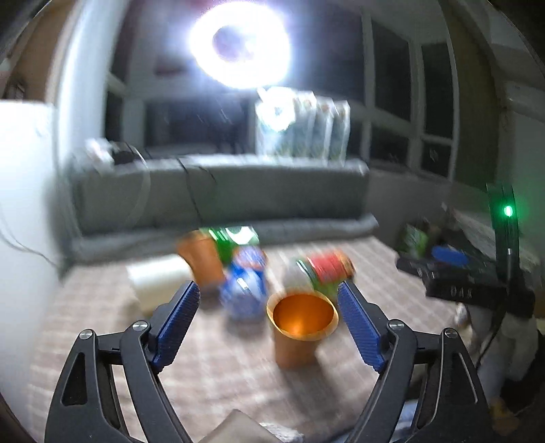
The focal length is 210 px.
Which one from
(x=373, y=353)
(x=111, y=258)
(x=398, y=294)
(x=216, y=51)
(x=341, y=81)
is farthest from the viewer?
(x=341, y=81)

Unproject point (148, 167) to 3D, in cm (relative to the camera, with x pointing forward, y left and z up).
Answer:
(39.9, 26.7, 13.2)

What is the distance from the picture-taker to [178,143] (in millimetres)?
1089

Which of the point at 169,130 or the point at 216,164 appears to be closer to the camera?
the point at 216,164

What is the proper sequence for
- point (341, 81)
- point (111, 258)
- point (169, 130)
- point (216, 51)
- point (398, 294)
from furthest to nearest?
point (341, 81)
point (169, 130)
point (216, 51)
point (111, 258)
point (398, 294)

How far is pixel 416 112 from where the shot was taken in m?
1.432

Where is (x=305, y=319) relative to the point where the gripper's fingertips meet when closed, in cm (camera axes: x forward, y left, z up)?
(10.3, -4.5, -7.8)

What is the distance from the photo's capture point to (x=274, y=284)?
381 mm

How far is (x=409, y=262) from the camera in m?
0.174

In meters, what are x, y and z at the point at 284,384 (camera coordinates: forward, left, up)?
(0.196, -0.019, -0.186)

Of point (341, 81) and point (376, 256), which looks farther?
point (341, 81)

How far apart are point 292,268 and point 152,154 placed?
3.640 feet

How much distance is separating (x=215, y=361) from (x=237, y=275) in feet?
0.432

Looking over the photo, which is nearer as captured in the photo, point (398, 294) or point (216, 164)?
point (398, 294)

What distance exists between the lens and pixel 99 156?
33.6cm

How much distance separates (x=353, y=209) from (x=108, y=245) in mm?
677

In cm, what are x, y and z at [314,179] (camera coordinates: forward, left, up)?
(53.3, -11.9, 12.3)

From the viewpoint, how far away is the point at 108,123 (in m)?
0.730

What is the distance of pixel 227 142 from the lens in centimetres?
52.9

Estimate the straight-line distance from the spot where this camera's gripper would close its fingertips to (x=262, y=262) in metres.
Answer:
0.223

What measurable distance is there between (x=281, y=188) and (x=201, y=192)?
0.194 meters

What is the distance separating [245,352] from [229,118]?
51.5 centimetres

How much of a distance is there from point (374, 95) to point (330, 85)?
1.410 feet

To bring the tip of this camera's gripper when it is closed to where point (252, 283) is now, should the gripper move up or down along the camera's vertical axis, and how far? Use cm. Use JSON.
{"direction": "down", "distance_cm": 4.4}

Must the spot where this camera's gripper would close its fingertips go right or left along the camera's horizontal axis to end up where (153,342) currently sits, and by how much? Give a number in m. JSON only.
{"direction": "left", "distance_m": 0.046}

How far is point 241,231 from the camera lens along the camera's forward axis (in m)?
0.445

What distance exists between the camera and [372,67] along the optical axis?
118.1 centimetres
